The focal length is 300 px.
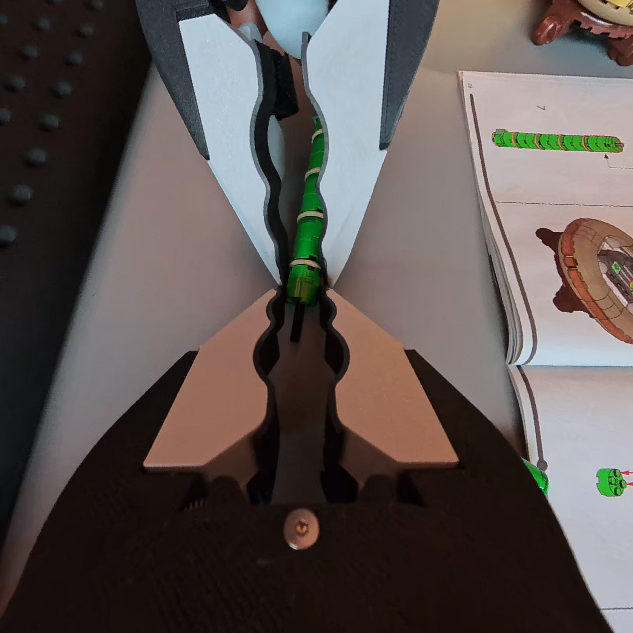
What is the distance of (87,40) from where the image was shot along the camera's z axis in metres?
0.164

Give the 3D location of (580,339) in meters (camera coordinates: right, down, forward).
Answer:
(0.125, 0.011, 0.148)

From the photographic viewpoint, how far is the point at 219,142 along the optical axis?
0.374ft

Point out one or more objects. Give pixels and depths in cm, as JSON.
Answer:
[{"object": "green stalk", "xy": [307, 225], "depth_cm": 14.8}, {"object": "thin black axle", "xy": [295, 328], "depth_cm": 14.3}]

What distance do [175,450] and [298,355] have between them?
0.282ft

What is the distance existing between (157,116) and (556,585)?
0.246 metres

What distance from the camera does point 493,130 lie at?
0.636ft

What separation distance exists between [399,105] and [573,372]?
0.148 meters

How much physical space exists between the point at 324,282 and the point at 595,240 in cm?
15.1

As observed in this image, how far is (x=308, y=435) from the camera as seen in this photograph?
0.139 metres

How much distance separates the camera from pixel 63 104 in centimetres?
15.2

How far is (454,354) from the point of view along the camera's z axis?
0.506ft

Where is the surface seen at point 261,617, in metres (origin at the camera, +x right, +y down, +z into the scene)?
(-0.008, 0.041, 0.041)

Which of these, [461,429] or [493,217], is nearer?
[461,429]

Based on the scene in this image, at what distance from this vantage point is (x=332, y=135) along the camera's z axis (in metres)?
0.107

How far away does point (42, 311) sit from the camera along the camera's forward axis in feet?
0.429

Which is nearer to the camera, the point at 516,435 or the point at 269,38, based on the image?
the point at 516,435

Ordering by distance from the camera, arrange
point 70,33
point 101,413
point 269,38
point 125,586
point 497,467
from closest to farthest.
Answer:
point 125,586 → point 497,467 → point 101,413 → point 70,33 → point 269,38
